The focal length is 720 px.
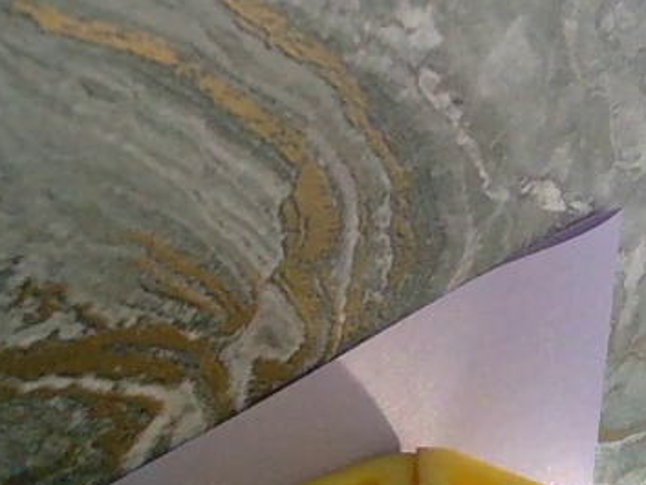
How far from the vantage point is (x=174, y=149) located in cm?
5.7

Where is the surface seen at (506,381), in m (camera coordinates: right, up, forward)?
(0.026, -0.019, 0.099)

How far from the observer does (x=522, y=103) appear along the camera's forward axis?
0.079 metres

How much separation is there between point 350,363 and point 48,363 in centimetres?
3.2

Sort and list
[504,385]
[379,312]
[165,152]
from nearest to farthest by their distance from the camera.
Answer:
[165,152] < [379,312] < [504,385]

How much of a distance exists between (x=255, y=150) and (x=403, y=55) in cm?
1.7

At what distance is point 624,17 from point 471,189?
30 millimetres

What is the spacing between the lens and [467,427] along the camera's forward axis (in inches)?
3.83

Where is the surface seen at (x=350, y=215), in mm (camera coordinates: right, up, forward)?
(3, 3, 70)

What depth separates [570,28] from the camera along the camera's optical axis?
0.259ft

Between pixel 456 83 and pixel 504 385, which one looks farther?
pixel 504 385

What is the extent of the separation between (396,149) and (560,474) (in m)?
0.079

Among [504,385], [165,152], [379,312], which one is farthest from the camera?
[504,385]

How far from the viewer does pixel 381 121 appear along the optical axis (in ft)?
0.222

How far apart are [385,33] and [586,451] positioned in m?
0.093

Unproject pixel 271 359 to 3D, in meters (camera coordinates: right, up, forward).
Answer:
(-0.005, -0.011, 0.071)

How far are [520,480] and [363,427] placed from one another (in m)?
0.019

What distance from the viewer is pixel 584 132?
8.8 cm

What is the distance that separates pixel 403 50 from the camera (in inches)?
2.60

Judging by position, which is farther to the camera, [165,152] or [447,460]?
[447,460]

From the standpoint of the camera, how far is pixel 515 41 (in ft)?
0.244

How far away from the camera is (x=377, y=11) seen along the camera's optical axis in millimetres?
63

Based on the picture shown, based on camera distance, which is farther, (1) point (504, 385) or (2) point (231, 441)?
(1) point (504, 385)
